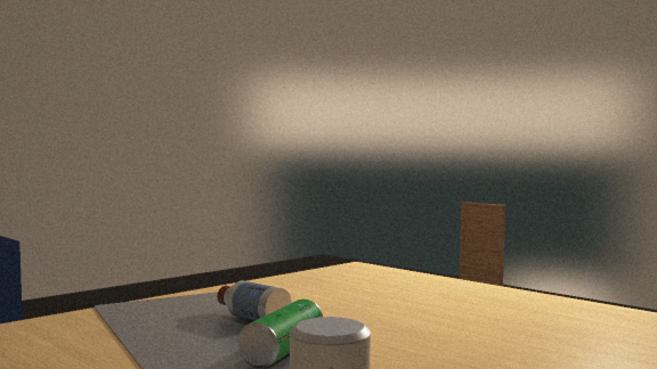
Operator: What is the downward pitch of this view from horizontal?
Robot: about 3 degrees
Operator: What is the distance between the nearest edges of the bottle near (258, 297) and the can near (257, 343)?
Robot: about 4.5 centimetres
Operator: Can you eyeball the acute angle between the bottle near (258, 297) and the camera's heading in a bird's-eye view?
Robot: about 51 degrees
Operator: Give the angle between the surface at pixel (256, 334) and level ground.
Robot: about 90 degrees
